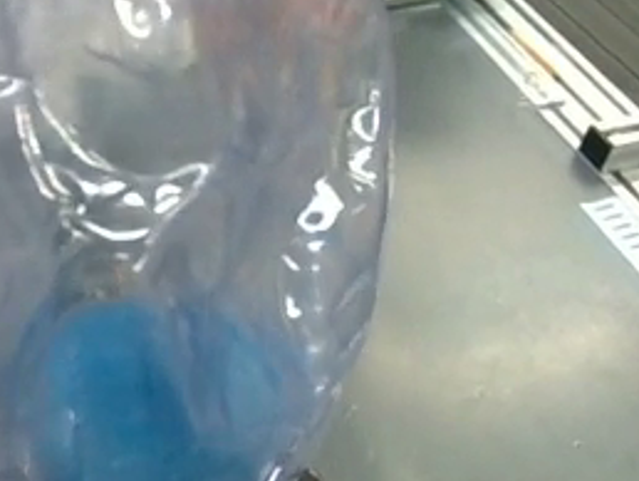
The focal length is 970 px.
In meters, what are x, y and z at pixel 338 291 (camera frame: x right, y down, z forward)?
(0.001, 0.005, 0.088)

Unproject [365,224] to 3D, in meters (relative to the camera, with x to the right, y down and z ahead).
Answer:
(0.004, -0.001, 0.090)

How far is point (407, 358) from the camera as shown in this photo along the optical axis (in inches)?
25.33

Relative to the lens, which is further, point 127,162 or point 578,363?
point 578,363

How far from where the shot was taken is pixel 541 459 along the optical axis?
1.977 feet

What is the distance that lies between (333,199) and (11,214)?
2.8 cm

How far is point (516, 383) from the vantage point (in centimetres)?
64.4

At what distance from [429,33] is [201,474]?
0.89 meters

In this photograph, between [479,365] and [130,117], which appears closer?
[130,117]

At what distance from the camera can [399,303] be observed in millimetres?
677

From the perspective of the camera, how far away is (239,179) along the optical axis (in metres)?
0.08

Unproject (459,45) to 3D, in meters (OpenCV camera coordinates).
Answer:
(0.122, -0.174, 0.928)

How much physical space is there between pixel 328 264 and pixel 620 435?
1.913 feet

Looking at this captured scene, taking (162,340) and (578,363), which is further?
(578,363)

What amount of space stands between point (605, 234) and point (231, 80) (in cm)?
72.0

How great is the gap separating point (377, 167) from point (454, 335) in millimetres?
583

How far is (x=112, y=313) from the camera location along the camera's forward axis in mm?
75

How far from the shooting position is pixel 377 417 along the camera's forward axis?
0.60 meters

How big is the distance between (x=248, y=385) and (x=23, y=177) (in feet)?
0.08

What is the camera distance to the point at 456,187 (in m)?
0.78

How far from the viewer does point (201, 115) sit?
7.7cm
